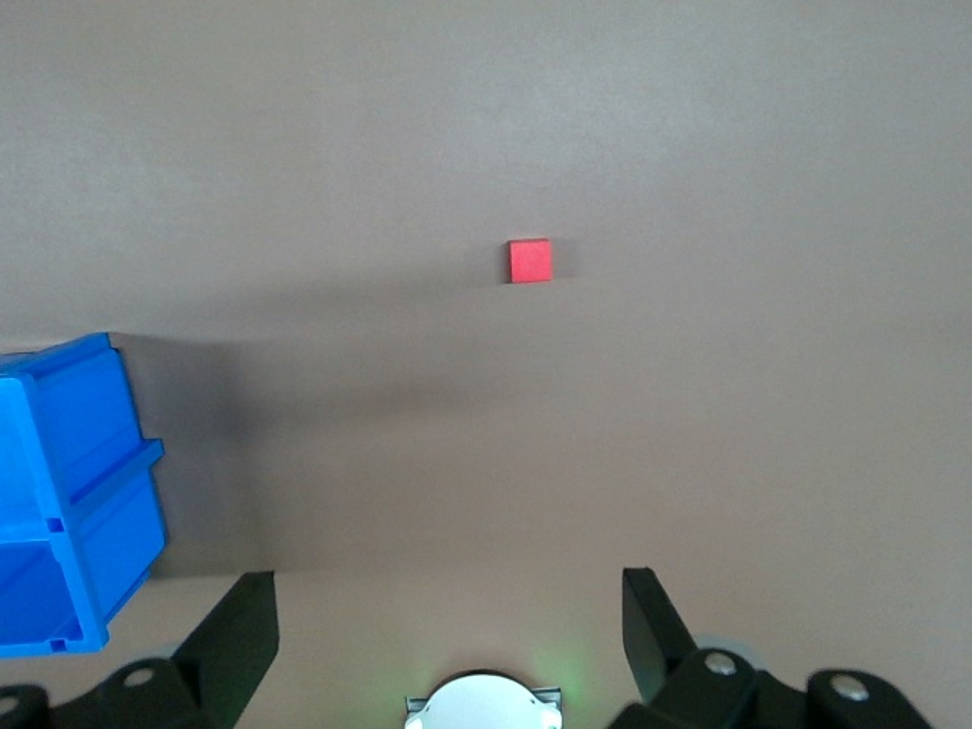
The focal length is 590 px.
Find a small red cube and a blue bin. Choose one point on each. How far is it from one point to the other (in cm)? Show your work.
Small red cube: pixel (532, 257), depth ≈ 52.2 cm
Blue bin: pixel (82, 530), depth ≈ 49.0 cm
Difference in the image plane ≈ 44.7 cm
Depth difference = 52.2 − 49.0 = 3.2 cm
Distance = √(difference in the image plane² + depth difference²) = √(44.7² + 3.2²) = 44.8 cm
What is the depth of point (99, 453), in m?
0.528
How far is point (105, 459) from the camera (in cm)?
53.7
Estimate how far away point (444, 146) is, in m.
0.524
